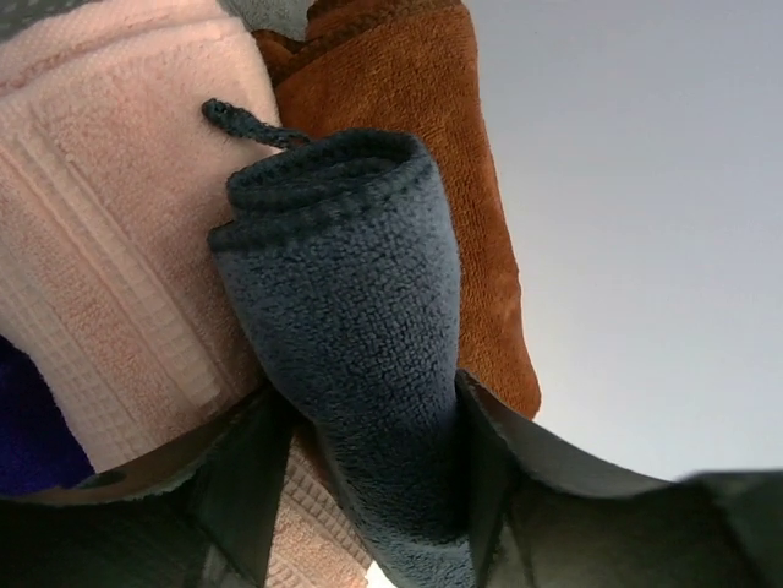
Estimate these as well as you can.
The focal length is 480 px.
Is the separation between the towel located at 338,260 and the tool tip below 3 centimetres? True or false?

false

